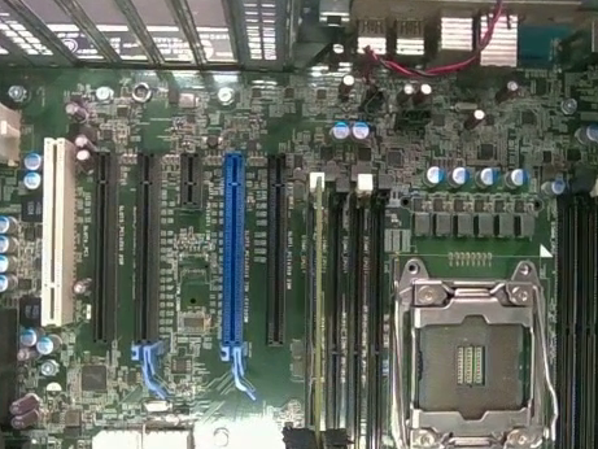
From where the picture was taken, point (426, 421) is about 0.245 meters away.
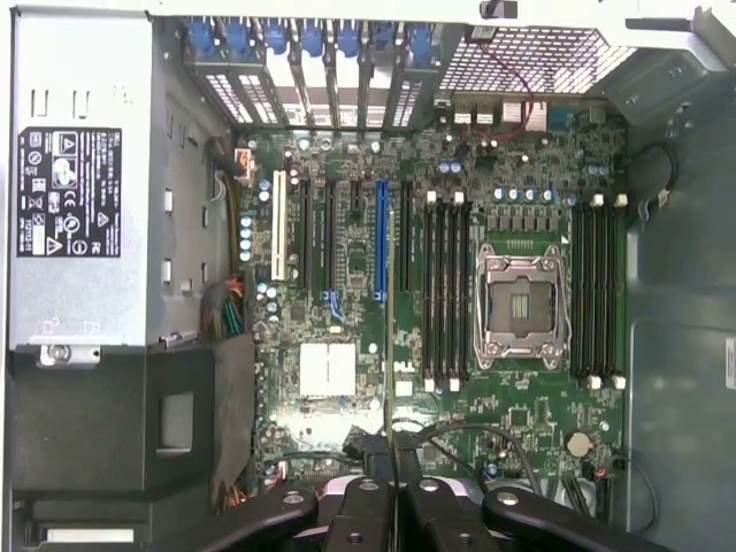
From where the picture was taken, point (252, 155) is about 0.353 meters away.
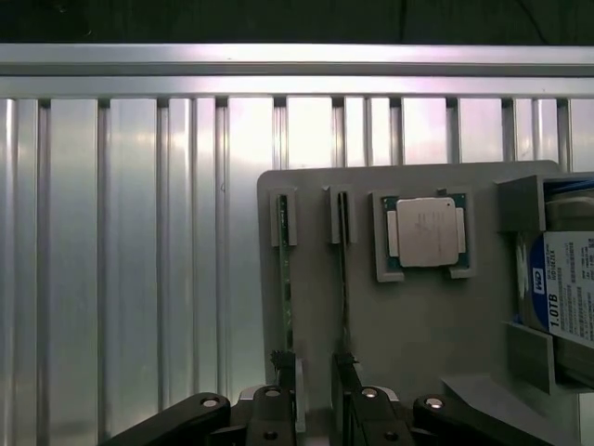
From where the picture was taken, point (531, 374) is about 0.219 meters away.
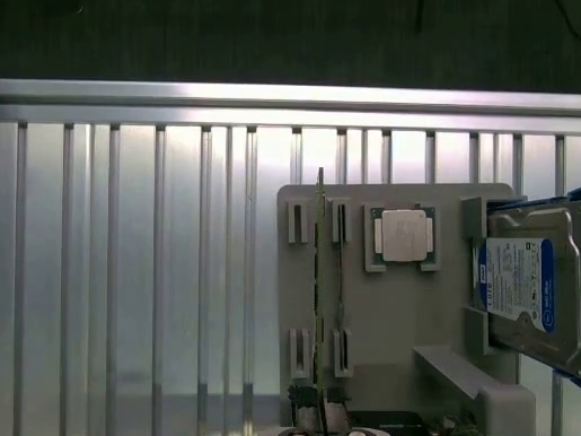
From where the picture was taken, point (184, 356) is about 0.379 meters away.
